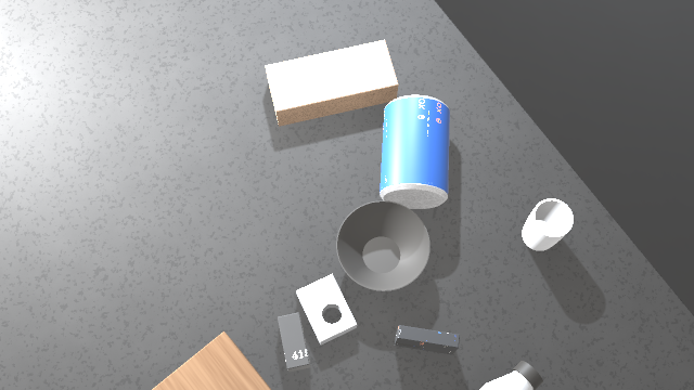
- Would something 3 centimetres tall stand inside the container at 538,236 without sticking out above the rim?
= Yep
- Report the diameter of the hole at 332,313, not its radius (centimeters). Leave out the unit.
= 2
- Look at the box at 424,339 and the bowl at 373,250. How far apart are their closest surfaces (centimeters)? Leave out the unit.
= 4
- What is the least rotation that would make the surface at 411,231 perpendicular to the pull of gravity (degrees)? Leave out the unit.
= 55
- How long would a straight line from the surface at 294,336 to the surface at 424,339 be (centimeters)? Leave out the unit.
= 13
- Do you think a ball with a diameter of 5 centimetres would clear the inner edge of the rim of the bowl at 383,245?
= Yep
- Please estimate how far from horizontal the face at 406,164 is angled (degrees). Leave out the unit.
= 19
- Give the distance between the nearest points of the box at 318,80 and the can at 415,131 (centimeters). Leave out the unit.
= 2
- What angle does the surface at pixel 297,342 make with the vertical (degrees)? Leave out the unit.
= 89
